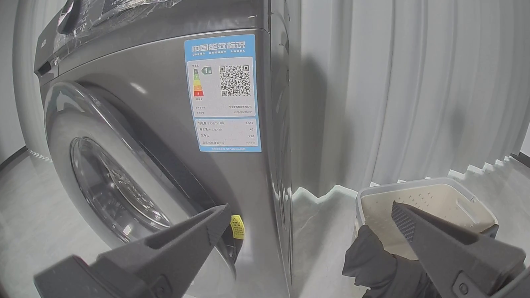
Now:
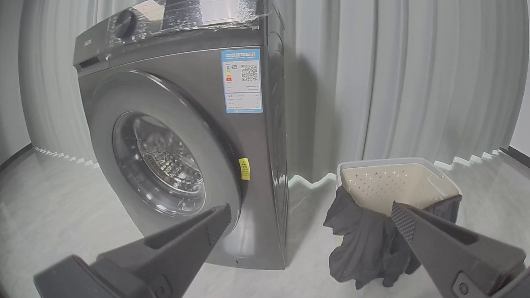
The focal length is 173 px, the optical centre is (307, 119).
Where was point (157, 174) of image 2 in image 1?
[134, 204]
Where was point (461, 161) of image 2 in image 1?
[474, 169]
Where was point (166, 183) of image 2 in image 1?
[145, 215]
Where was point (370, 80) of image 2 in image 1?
[388, 84]
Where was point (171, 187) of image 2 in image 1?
[151, 220]
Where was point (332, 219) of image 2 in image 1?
[356, 269]
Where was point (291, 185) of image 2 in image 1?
[295, 200]
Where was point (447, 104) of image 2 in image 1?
[466, 111]
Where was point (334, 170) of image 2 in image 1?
[342, 184]
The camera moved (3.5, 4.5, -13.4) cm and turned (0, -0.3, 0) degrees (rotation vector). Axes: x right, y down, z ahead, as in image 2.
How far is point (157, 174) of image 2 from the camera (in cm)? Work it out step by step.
Same point in image 1: (134, 204)
Lens distortion: too large to triangulate
Depth by eye ~ 43.4 cm
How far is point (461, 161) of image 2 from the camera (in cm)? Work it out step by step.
Same point in image 1: (474, 169)
Lens distortion: too large to triangulate
Depth by eye ~ 110.6 cm
